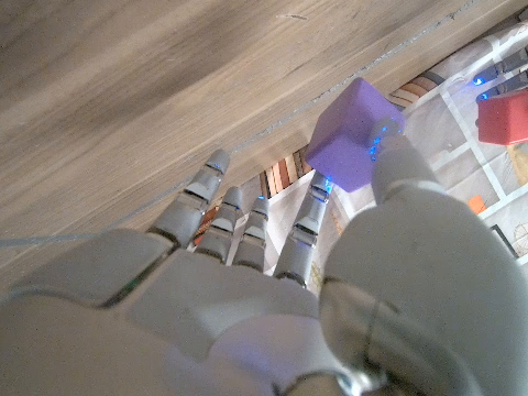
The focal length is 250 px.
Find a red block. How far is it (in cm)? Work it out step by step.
Position in the image: (512, 125)
Edges: (513, 92), (523, 140)
Size in the image = √((523 - 513)² + (140 - 92)²) = 49 px
Actual size ≈ 4.2 cm
Depth = focal length · actual size / size in the image = 250 · 4.2 / 49 = 21.4 cm
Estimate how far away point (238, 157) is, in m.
0.439
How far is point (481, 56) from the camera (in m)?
0.613
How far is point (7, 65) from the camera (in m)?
0.125
